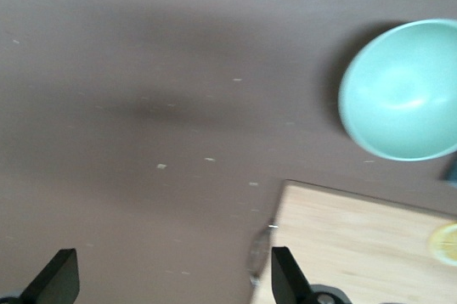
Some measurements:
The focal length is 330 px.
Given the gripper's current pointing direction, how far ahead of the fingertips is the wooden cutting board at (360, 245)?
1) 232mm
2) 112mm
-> 1) 232mm
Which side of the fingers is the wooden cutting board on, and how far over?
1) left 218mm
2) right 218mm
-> 2) right 218mm
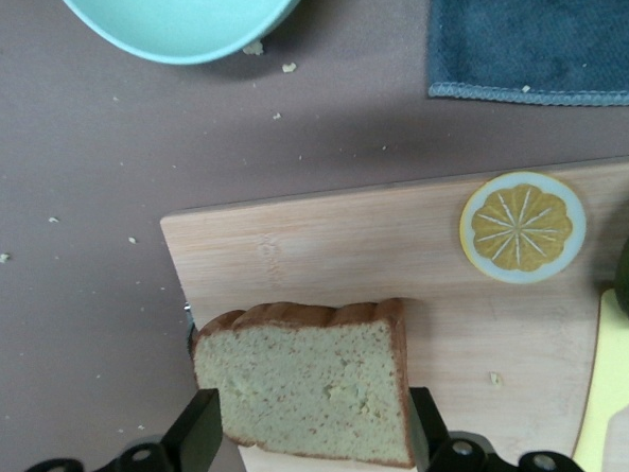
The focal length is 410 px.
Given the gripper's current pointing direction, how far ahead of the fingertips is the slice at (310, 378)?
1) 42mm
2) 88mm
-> 2) 88mm
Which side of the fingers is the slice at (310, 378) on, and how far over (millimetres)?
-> Left 8mm
